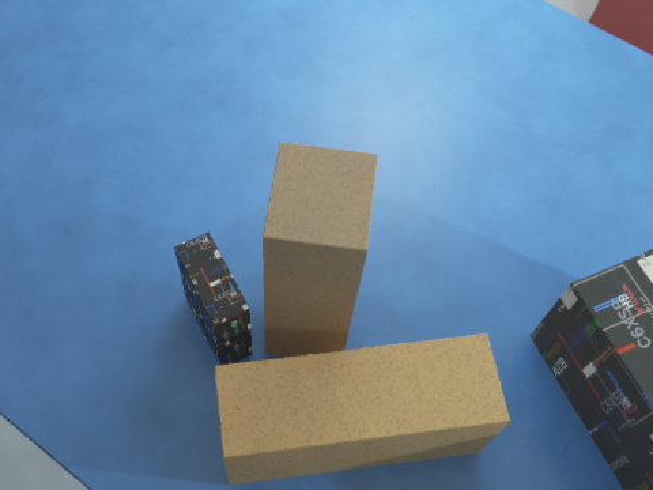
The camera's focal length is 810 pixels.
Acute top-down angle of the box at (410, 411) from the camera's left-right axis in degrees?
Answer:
9
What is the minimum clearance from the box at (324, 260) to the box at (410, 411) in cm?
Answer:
2.5
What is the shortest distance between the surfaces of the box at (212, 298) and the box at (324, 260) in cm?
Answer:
1.2
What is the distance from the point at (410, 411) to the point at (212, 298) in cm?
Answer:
19.2
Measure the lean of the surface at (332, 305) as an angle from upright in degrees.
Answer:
0
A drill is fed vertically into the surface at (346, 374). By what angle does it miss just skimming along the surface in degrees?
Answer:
90
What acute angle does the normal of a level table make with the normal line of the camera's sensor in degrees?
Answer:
28
